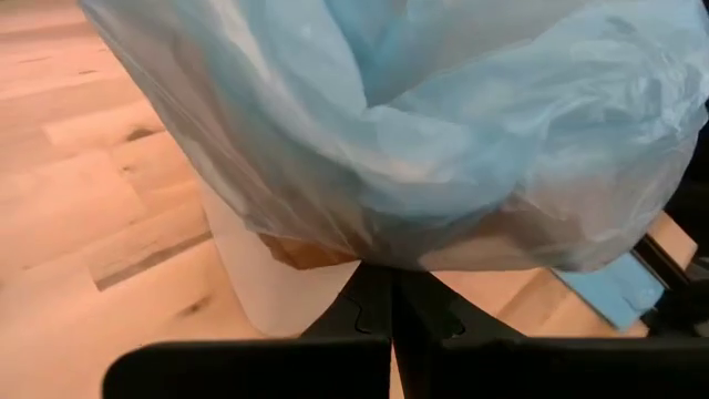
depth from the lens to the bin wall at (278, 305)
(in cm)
Its depth is about 32.5 centimetres.

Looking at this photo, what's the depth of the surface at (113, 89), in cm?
The depth is 37.8 centimetres.

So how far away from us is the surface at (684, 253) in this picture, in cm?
The surface at (684, 253) sits about 52.8 centimetres away.

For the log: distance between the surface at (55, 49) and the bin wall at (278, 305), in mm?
Estimated: 363 millimetres.

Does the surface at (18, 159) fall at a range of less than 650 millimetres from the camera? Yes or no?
Yes

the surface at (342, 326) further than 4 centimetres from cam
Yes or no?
Yes

